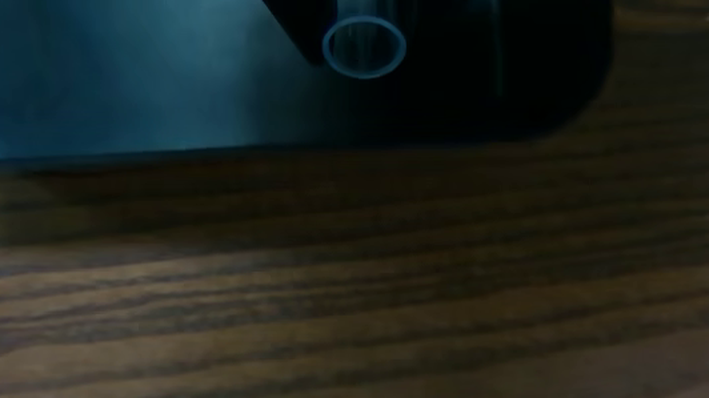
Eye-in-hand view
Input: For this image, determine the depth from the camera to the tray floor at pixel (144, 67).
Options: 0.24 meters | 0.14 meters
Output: 0.14 meters
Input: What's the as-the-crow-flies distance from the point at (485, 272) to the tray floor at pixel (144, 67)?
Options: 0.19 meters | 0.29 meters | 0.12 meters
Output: 0.12 meters
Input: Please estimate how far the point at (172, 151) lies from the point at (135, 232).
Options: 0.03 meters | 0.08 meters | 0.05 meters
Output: 0.03 meters
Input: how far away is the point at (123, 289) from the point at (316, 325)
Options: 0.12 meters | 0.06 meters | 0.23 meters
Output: 0.06 meters
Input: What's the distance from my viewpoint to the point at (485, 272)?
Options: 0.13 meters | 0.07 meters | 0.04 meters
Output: 0.13 meters
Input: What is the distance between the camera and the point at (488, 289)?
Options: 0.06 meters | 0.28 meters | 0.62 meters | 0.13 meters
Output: 0.13 meters
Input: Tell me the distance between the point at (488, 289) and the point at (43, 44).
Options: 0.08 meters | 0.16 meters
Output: 0.16 meters
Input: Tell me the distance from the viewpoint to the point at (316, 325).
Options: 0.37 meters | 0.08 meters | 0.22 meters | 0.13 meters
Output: 0.13 meters
